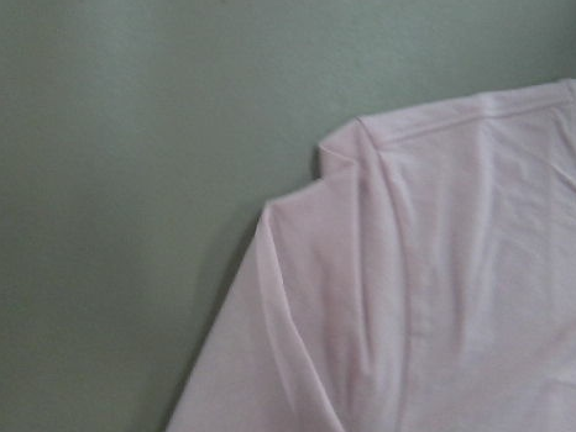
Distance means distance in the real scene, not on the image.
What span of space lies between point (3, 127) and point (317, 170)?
0.128 m

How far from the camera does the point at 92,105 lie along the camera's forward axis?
0.766 feet

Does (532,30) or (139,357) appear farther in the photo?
(532,30)

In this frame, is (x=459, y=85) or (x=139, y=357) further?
(x=459, y=85)

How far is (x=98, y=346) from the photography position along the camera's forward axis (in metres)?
0.213

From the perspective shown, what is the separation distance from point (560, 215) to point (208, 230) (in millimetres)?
183

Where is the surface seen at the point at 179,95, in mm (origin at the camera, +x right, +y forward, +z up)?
(-46, 246, 52)

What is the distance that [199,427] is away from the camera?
0.213 meters

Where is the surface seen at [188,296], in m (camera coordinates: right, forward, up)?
(-0.039, 0.227, -0.032)

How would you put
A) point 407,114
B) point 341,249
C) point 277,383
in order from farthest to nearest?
point 407,114
point 341,249
point 277,383

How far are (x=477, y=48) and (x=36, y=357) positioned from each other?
0.842 ft

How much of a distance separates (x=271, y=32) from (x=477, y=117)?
0.374ft

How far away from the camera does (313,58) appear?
27.2 centimetres

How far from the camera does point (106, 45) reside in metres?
0.242

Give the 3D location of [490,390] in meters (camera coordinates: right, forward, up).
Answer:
(0.090, 0.257, -0.078)

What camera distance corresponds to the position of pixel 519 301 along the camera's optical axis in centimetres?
27.4

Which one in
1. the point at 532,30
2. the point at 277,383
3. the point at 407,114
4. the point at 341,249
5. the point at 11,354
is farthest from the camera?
the point at 532,30

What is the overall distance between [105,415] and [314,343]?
0.273 ft

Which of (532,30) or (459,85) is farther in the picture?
(532,30)

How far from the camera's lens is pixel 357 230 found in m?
0.256

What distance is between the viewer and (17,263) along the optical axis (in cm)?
21.1

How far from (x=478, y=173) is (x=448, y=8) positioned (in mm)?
93

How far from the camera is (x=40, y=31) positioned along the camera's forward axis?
0.768 ft
